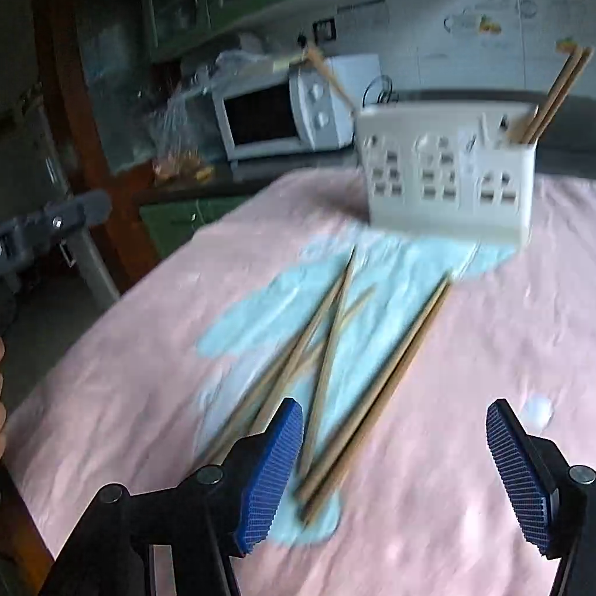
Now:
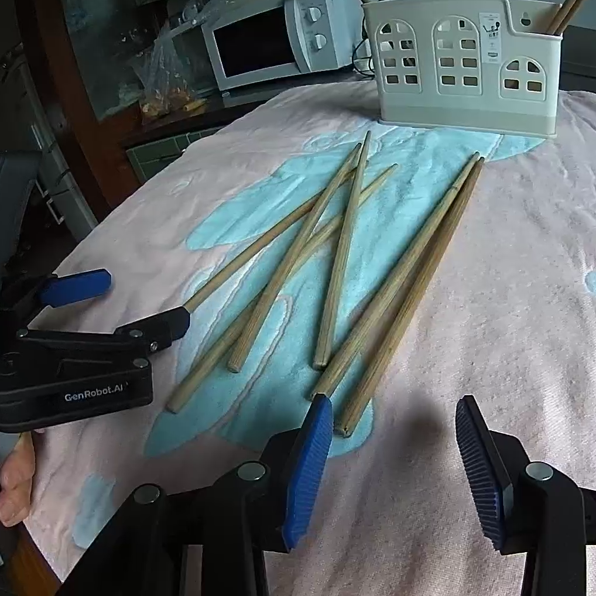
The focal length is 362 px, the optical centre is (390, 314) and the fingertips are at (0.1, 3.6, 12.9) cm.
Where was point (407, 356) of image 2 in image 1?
[367, 472]
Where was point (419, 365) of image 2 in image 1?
[375, 480]
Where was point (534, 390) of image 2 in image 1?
[459, 503]
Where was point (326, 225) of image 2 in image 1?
[313, 349]
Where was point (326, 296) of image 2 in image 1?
[309, 419]
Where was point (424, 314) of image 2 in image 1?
[383, 438]
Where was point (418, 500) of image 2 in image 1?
[365, 578]
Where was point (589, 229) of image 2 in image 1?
[538, 354]
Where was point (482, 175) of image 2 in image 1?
[449, 298]
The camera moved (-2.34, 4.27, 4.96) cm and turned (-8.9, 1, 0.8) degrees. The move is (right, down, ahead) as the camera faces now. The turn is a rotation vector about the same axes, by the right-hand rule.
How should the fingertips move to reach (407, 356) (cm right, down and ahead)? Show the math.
In image 1: (367, 472)
Lens distortion: too large to triangulate
Depth: about 15.9 cm
Right of the camera = (x - centre x) * depth / focal length = (407 - 390) * 15.9 / 362 = 0.7 cm
Down from the camera = (y - centre y) * depth / focal length = (356 - 314) * 15.9 / 362 = 1.8 cm
Offset = (right, down, depth) - fingertips = (0.7, 1.8, 15.9) - (0.1, 3.6, 12.9) = (0.6, -1.8, 3.0) cm
Would closing now pinch that exact spot? no
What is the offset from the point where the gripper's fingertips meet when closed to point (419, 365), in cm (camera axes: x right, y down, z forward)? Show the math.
In image 1: (375, 480)
Lens distortion: too large to triangulate
Depth: about 15.5 cm
Right of the camera = (x - centre x) * depth / focal length = (419 - 390) * 15.5 / 362 = 1.2 cm
Down from the camera = (y - centre y) * depth / focal length = (365 - 314) * 15.5 / 362 = 2.2 cm
Offset = (right, down, depth) - fingertips = (1.2, 2.2, 15.5) - (0.1, 3.6, 12.9) = (1.1, -1.4, 2.6) cm
Would closing now pinch that exact spot? no
